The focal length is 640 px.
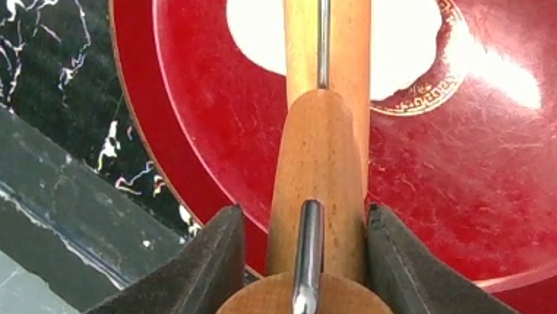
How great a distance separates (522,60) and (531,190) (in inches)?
2.56

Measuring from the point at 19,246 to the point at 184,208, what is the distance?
0.620 ft

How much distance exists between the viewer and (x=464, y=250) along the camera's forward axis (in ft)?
1.084

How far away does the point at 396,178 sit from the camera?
0.332m

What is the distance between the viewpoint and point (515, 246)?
317 millimetres

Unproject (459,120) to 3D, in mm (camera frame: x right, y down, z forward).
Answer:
(89, -18, 305)

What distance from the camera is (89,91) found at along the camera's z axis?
1.321 feet

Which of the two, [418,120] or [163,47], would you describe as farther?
[163,47]

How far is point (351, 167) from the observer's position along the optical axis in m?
0.162

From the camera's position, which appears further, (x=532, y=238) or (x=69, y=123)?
(x=69, y=123)

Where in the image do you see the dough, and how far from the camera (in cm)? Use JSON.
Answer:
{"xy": [402, 21], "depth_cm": 29.7}

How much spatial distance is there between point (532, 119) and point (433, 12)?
0.224 feet

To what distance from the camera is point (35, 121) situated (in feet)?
1.419

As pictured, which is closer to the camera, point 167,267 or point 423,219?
point 167,267

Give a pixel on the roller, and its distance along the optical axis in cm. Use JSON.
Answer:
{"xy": [325, 15], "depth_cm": 19.9}

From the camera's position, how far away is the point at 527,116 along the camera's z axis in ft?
0.953

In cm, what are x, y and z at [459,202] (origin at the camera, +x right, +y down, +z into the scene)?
(9.3, 2.3, 32.1)

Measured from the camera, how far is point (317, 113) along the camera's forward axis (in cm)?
18.0

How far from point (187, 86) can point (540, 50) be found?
19.1 centimetres
